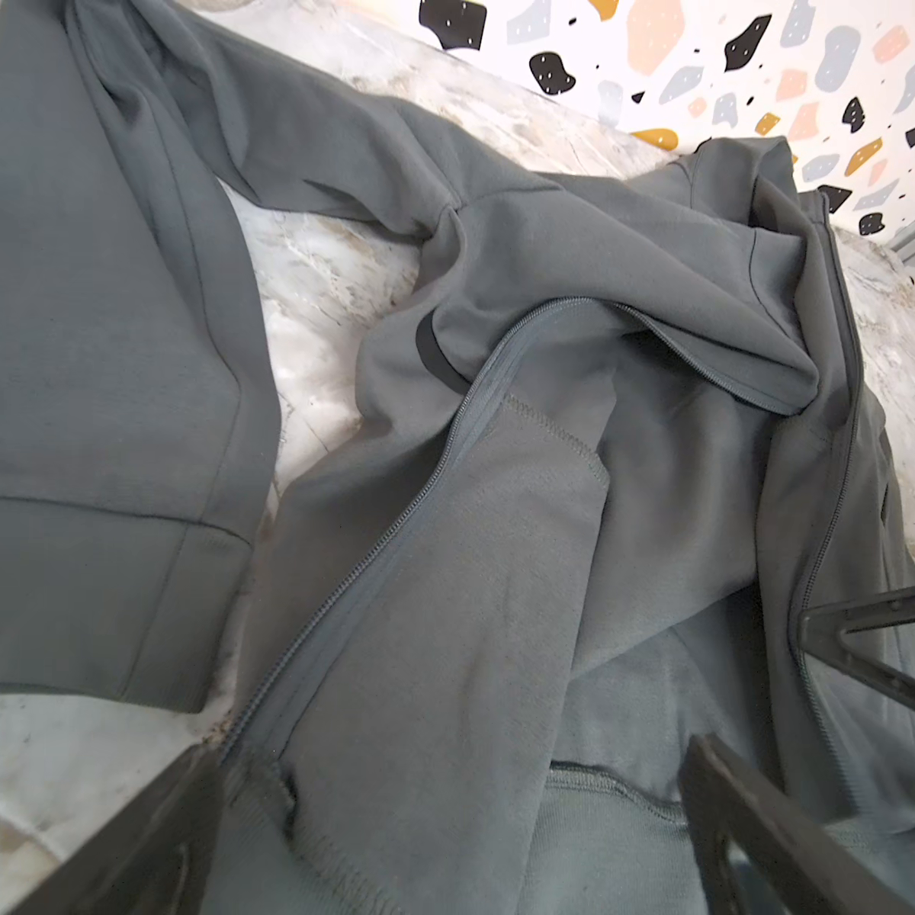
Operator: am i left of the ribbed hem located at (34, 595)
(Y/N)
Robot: N
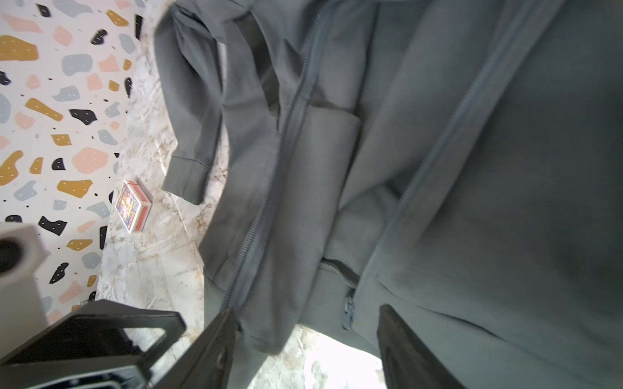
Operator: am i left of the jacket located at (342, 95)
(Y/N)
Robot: Y
